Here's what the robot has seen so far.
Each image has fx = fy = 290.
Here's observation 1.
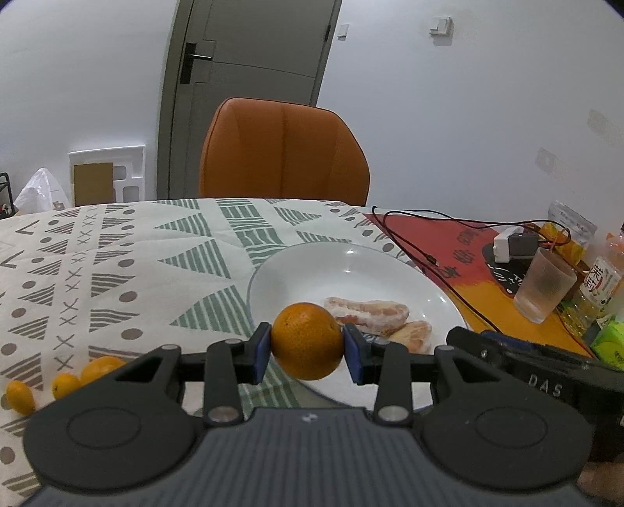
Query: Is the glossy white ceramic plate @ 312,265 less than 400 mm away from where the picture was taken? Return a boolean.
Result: True
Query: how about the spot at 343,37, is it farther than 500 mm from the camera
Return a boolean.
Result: True
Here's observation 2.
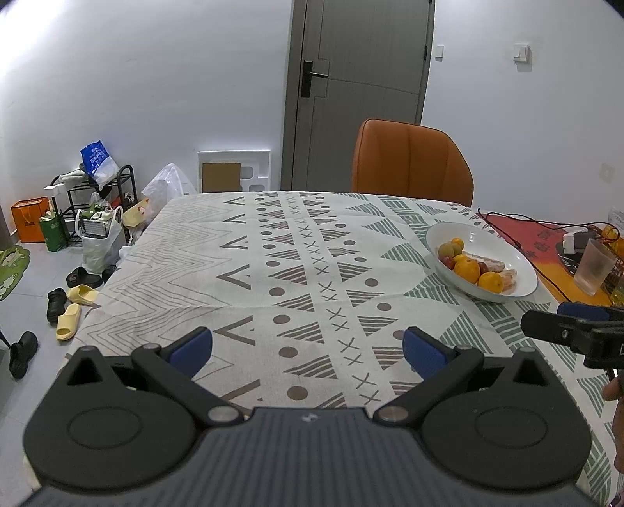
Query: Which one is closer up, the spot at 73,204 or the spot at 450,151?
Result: The spot at 450,151
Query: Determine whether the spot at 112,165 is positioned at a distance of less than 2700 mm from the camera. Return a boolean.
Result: True
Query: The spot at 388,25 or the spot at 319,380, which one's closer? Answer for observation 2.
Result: The spot at 319,380
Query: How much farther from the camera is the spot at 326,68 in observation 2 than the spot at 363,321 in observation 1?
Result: 1185 mm
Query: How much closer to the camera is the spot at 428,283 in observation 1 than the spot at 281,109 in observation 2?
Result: 1254 mm
